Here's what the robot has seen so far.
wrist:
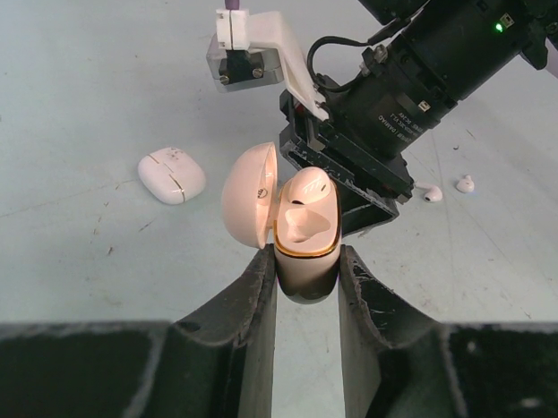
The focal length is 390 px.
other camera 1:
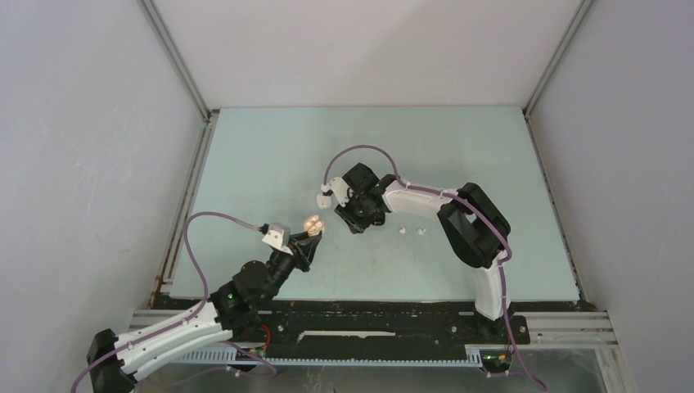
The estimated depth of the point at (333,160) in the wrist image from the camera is 0.24 m.
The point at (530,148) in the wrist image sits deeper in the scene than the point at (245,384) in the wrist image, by 0.41 m.
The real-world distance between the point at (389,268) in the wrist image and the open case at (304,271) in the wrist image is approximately 0.22 m.
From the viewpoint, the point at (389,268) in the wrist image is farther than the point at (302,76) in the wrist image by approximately 0.10 m.
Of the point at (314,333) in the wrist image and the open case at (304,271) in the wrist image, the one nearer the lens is the open case at (304,271) in the wrist image.
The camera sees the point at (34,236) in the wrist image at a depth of 0.30 m.
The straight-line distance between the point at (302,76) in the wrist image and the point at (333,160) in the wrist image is 0.05 m.
